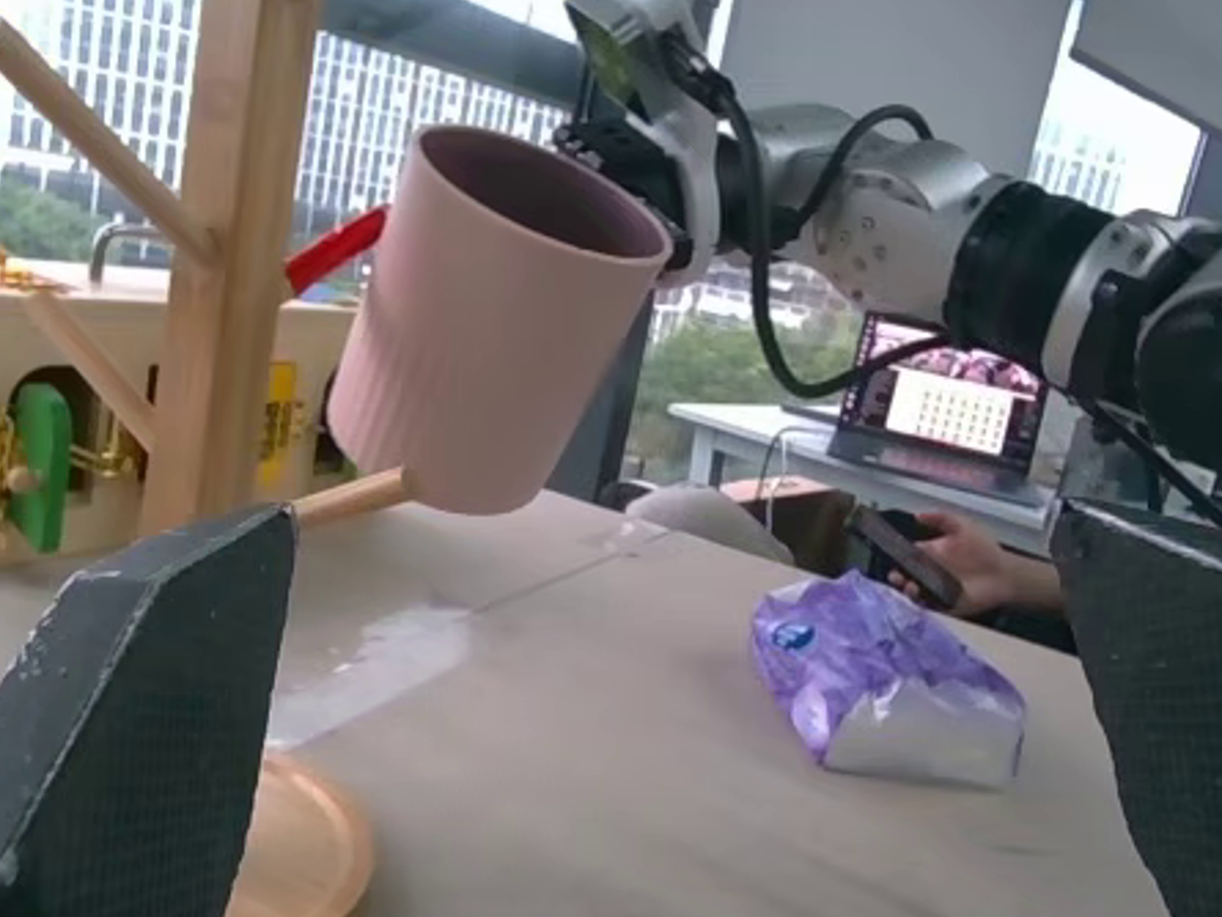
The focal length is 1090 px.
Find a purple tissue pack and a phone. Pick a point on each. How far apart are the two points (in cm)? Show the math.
Purple tissue pack: pixel (880, 687), depth ≈ 45.6 cm
Phone: pixel (940, 586), depth ≈ 78.7 cm
Difference across the image ≈ 13.5 cm
Depth difference = 78.7 − 45.6 = 33.1 cm
Distance = √(difference across the image² + depth difference²) = √(13.5² + 33.1²) = 35.7 cm
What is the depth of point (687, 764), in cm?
43.5
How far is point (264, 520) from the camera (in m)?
0.089
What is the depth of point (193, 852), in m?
0.075
